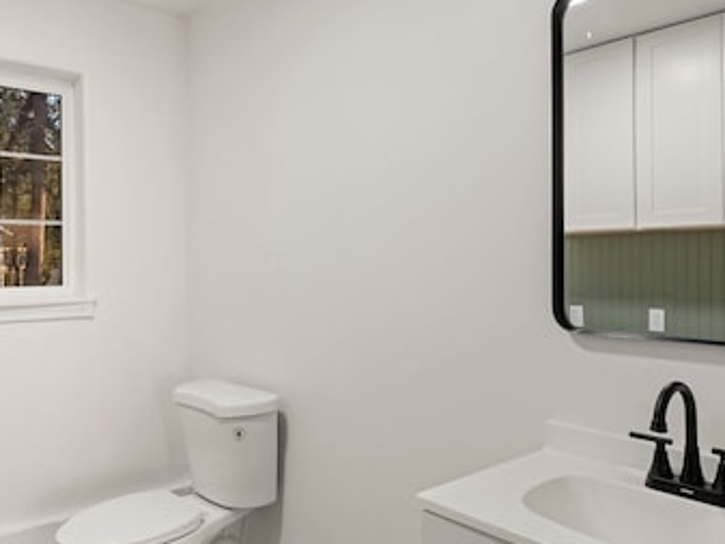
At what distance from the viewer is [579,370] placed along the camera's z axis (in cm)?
160

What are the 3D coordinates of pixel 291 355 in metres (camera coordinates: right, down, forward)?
(-0.26, 0.30, 2.32)

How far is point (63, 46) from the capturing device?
2410 millimetres

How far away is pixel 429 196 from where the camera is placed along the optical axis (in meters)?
1.88

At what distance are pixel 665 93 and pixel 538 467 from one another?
839 mm

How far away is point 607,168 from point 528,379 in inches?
20.8

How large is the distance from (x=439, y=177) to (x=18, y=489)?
1.89 meters

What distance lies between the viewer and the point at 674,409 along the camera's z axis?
4.85 ft

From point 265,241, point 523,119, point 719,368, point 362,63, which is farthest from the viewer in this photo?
point 265,241

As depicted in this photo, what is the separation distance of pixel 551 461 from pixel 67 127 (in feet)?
7.04

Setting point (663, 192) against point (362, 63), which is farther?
point (362, 63)

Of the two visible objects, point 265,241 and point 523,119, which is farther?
point 265,241

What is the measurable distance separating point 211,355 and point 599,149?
5.68 ft

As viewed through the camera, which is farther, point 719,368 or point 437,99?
point 437,99

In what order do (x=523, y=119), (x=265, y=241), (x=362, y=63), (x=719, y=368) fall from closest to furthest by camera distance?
1. (x=719, y=368)
2. (x=523, y=119)
3. (x=362, y=63)
4. (x=265, y=241)

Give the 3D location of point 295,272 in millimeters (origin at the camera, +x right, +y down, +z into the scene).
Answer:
(-243, -1, 2292)

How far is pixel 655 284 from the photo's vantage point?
1.49 m

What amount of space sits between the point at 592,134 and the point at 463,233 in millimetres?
402

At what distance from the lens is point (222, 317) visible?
2.62 metres

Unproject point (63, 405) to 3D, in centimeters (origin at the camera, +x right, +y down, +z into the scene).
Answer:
(-117, 52, 242)

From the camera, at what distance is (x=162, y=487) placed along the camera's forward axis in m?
2.72

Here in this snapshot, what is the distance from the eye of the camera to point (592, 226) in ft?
5.15

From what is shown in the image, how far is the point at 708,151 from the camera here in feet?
4.62
